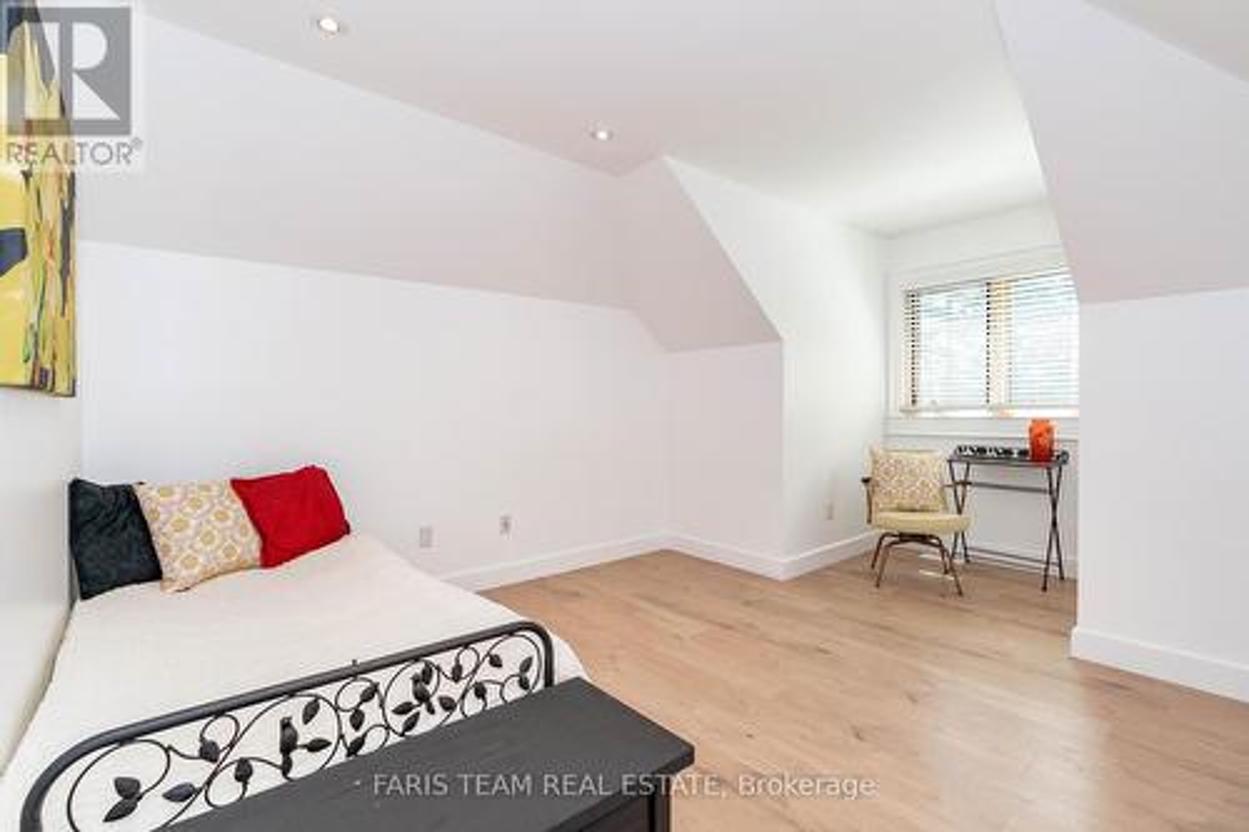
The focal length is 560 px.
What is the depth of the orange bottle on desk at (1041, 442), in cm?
352.3
